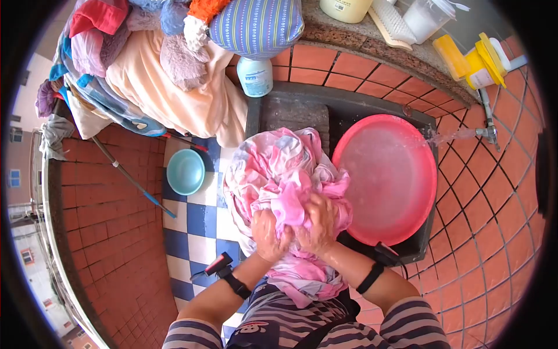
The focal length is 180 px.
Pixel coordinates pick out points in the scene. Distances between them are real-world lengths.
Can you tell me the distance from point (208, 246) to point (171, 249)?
605 millimetres

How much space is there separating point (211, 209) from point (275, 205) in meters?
0.972

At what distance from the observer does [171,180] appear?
1.099m

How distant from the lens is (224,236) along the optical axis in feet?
3.942

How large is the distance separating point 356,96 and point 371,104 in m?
0.057

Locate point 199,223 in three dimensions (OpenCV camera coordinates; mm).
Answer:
(-579, 365, 1194)

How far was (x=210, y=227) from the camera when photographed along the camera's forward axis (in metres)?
1.217

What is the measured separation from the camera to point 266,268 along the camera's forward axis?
355 millimetres

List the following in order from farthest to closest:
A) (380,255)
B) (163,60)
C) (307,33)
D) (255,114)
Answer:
(255,114) > (380,255) > (307,33) > (163,60)

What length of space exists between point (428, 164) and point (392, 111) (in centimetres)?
24.1

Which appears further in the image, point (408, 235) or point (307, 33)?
point (408, 235)

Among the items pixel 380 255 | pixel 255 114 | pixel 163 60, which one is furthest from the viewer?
pixel 255 114

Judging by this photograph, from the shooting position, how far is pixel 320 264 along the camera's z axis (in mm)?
374

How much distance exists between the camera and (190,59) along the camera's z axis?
0.815ft

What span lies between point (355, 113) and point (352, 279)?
1.562 feet

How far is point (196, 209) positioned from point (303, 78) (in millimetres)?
1144

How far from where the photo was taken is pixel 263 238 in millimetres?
350

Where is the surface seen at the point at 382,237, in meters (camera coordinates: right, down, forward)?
(0.356, 0.216, 0.502)

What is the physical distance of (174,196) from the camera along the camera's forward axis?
1.256 m

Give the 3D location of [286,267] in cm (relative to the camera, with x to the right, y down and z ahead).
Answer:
(2.2, 21.4, 36.9)

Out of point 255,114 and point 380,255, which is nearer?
point 380,255

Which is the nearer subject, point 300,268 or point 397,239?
point 300,268

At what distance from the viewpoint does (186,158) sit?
1.134 m
